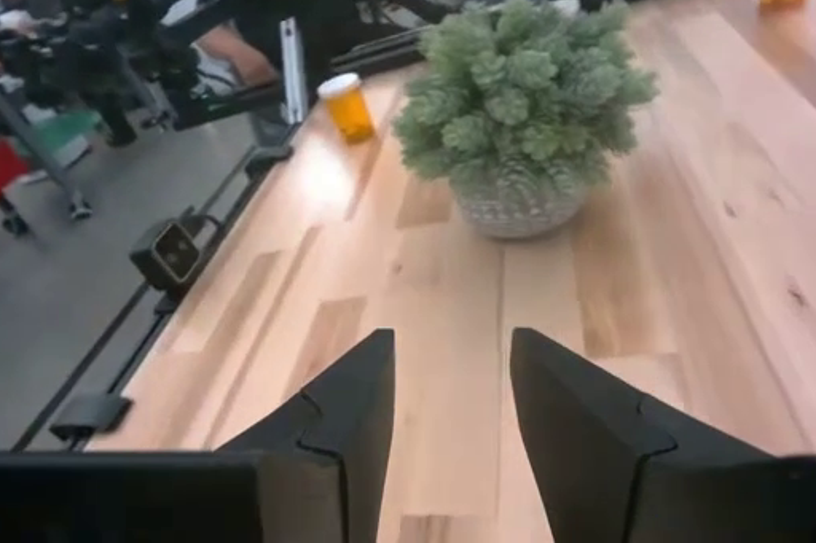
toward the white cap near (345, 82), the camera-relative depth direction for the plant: farther
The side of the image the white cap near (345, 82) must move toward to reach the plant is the right.
